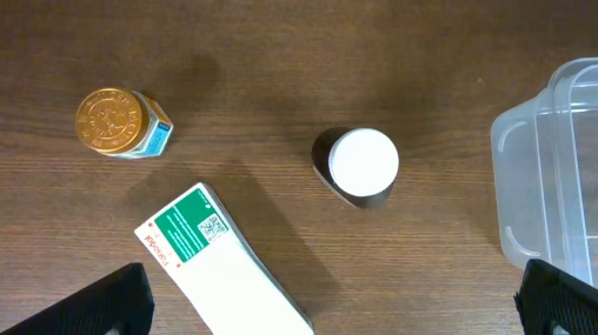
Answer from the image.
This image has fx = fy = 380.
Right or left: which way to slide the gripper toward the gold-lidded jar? left
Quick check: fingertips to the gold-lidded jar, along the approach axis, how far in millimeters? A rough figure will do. 136 mm
